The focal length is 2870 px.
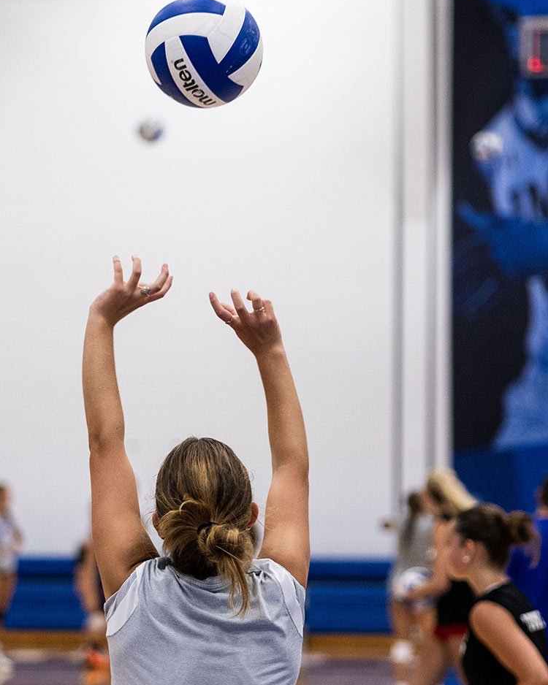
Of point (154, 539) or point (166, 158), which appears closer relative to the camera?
point (154, 539)

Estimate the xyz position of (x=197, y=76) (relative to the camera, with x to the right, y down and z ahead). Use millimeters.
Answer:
(-202, -706, 7614)

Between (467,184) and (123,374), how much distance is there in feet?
14.1

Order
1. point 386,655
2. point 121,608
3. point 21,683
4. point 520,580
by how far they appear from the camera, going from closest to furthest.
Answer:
1. point 121,608
2. point 520,580
3. point 21,683
4. point 386,655

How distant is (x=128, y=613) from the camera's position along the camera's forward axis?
4314mm

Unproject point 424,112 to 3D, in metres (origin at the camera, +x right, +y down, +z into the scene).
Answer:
(1.52, -2.31, 28.90)

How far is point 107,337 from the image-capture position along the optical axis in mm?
4815

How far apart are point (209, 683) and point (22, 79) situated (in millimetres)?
26568

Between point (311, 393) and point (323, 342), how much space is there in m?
0.56

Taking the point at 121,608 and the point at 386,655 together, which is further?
the point at 386,655

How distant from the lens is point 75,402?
30.1m

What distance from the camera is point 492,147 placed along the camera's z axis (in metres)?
28.5

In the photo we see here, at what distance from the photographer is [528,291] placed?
29.4 meters

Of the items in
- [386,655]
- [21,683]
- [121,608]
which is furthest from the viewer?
[386,655]

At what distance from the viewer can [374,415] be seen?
2964cm

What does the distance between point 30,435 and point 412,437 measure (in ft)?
13.5

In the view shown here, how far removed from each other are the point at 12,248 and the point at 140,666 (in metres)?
26.3

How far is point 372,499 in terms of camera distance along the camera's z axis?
2955cm

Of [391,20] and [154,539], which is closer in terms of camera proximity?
[154,539]

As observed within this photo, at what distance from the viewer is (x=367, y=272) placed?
29.8 m

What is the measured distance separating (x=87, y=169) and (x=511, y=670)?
22.8 m

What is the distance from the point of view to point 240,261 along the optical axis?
29961mm

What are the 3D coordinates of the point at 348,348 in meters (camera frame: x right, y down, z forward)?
(0.77, 0.06, 29.71)
